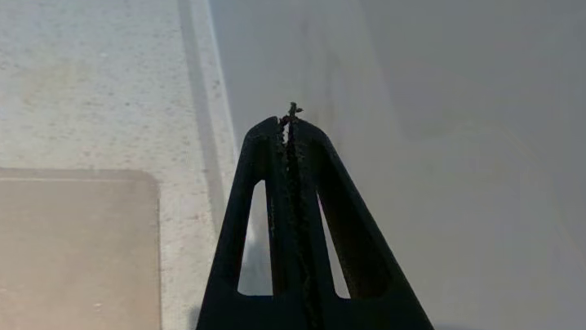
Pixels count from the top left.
[request] Has point [139, 20] got more than 100 cm of space between it and the camera? Answer yes or no.
[reply] no
[request] If you stretched a string from point [543, 20] straight to point [74, 296], how long would it be? [cm]
[reply] 30.9 cm
[request] Depth estimate for point [74, 296], please. [cm]
[reply] 34.0 cm
[request] From the camera's point of view, is point [576, 229] or point [139, 80] farther away?
[reply] point [139, 80]
